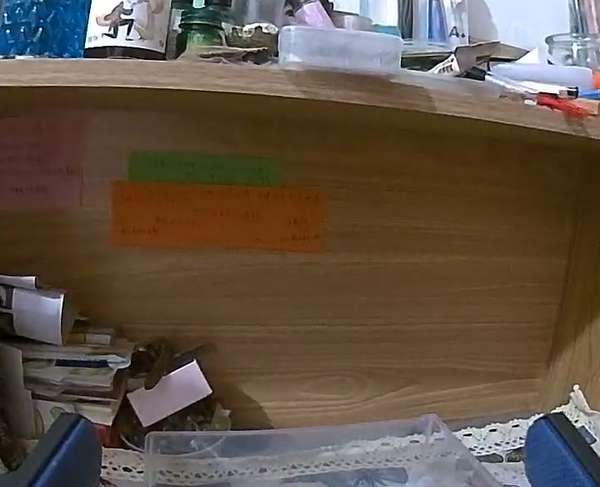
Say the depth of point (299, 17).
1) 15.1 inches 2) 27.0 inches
1
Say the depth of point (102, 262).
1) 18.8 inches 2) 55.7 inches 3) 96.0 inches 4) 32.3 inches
1
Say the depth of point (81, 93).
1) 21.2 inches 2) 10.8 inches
2
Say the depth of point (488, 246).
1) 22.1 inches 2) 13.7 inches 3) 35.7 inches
1
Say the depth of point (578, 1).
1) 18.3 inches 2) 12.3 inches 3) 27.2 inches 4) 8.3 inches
1
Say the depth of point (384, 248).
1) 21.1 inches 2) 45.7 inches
1
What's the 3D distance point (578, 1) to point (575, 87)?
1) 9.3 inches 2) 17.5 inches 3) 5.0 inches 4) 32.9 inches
1
